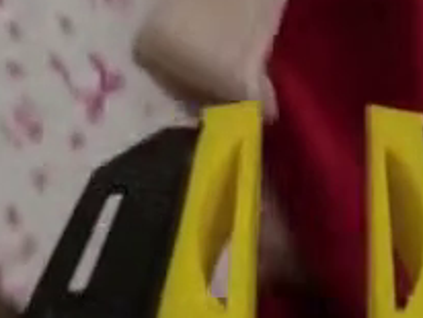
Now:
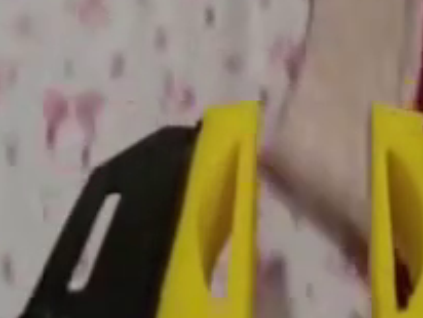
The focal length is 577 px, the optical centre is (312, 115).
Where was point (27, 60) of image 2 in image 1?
out of view
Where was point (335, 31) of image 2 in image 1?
out of view
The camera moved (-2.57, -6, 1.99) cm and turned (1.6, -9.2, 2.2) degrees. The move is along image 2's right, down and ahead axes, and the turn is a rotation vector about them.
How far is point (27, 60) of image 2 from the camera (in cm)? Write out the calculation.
Same point in image 1: out of view, so can't triangulate
Estimated depth ≈ 19.8 cm
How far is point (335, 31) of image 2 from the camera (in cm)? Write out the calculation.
Same point in image 1: out of view, so can't triangulate
Estimated depth ≈ 23.7 cm
